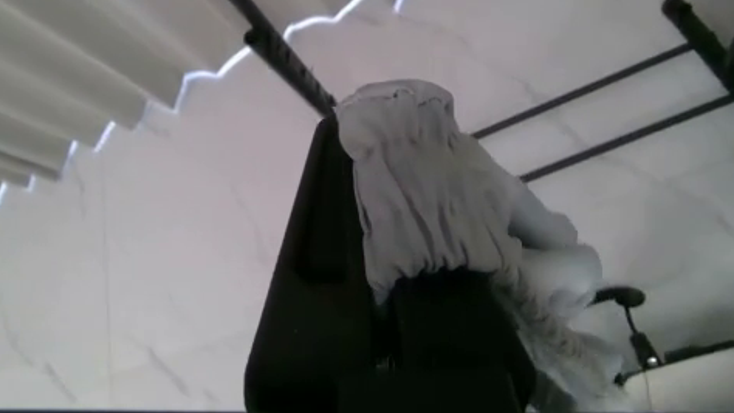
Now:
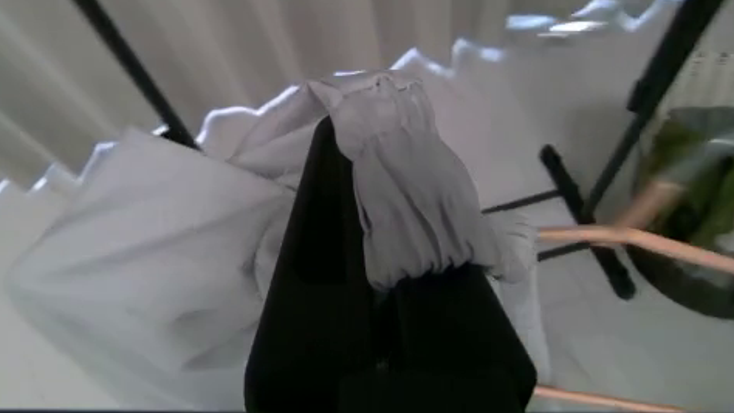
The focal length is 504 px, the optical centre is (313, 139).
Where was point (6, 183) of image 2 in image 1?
[113, 125]
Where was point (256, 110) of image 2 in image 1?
[332, 18]
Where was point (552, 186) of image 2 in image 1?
[681, 40]
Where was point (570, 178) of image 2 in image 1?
[705, 27]
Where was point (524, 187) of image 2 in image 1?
[647, 46]
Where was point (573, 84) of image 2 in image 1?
out of view
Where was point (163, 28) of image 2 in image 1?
out of view
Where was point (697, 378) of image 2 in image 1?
out of view
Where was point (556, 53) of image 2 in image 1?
out of view
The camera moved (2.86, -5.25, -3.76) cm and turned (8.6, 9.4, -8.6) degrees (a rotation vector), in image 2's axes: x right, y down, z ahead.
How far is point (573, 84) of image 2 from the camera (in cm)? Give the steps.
Match in image 1: out of view, so can't triangulate
Depth by eye ≈ 143.9 cm
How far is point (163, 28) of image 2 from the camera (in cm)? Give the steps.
Match in image 1: out of view, so can't triangulate
Depth by eye ≈ 130.3 cm
